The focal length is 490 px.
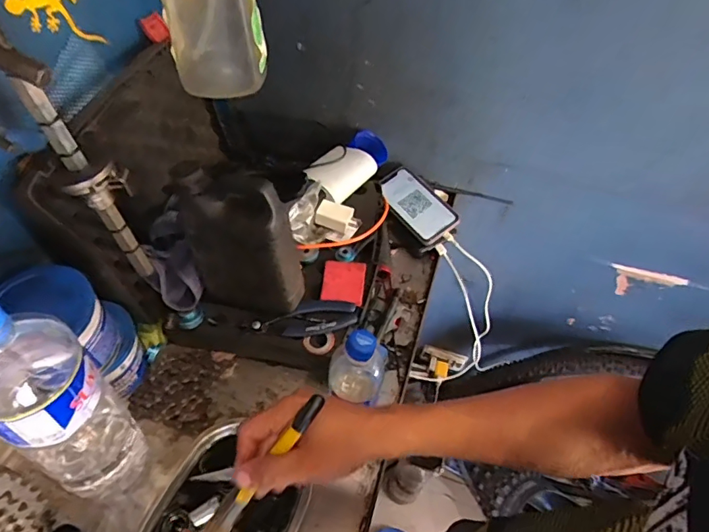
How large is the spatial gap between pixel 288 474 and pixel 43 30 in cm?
48.5

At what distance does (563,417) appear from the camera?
1.366ft

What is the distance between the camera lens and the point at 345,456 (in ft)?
1.36

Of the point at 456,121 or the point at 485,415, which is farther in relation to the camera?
the point at 456,121

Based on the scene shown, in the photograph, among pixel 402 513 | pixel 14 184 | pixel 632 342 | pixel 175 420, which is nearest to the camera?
pixel 14 184

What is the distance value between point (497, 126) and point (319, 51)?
0.31 metres

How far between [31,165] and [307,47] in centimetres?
45.7

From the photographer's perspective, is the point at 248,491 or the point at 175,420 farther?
the point at 175,420

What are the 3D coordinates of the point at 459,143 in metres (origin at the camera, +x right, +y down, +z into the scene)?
(0.177, -0.207, 0.822)

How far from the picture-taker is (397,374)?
664 mm

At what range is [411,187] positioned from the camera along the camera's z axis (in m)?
0.84

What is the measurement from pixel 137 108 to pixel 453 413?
50.2cm

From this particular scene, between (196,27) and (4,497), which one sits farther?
(4,497)

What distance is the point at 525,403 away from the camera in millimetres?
428

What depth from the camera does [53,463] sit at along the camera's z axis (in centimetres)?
52.8

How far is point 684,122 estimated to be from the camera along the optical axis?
674 millimetres

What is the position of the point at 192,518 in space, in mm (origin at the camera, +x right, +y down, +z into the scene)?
(-173, 270, 520)

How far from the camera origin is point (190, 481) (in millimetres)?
551

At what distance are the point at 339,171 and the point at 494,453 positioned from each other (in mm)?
481

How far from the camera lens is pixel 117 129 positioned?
0.58 m

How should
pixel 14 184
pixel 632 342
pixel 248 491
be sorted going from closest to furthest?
pixel 248 491, pixel 14 184, pixel 632 342

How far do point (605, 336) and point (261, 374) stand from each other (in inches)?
30.40

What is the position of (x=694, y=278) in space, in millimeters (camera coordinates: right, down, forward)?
(606, 23, 867)
